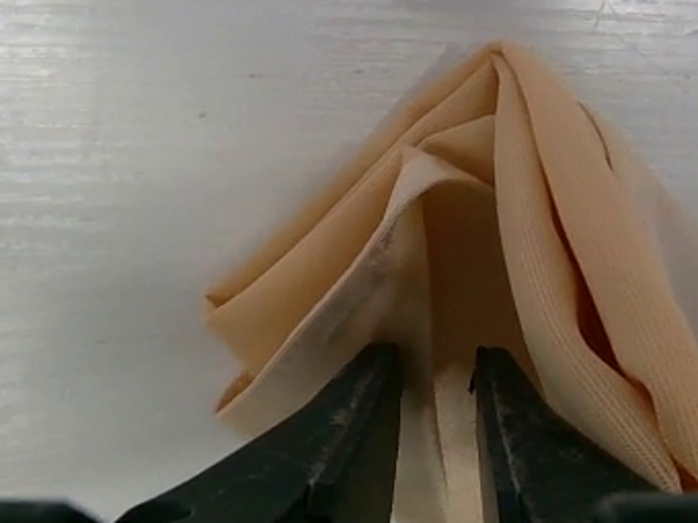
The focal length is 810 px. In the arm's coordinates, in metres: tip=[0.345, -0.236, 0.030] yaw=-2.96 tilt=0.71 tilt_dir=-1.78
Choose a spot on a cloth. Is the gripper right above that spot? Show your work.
Cloth: at (499, 181)
Spot straight below the gripper: (433, 357)
Offset right in the image ≈ 0.005 m
Offset up in the image ≈ 0.035 m
Image right, in the arm's axes = (cos(yaw), sin(yaw)) = (cos(-2.96), sin(-2.96)) = (-0.984, -0.181)
Image up, in the arm's axes = (-sin(yaw), cos(yaw)) = (0.181, -0.984)
Move = offset right × image right + offset up × image up = 0.005 × (-0.984, -0.181) + 0.035 × (0.181, -0.984) = (0.001, -0.035) m
New position = tip + move = (0.345, -0.236) + (0.001, -0.035) = (0.346, -0.271) m
Length of the move = √(0.001² + (-0.035)²) = 0.035 m
Lined up (within 0.02 m)? 0.035 ≥ 0.02, so no
